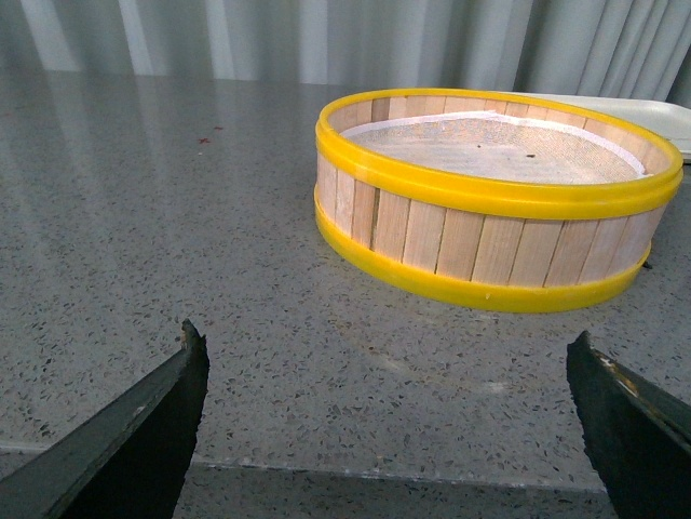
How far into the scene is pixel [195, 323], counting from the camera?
20.2 centimetres
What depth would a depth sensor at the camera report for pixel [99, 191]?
32.2 centimetres
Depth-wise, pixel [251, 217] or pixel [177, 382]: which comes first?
pixel [177, 382]
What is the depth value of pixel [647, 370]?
18.9 centimetres
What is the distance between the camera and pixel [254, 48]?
71.4 centimetres
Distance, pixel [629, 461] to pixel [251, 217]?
25.5 centimetres
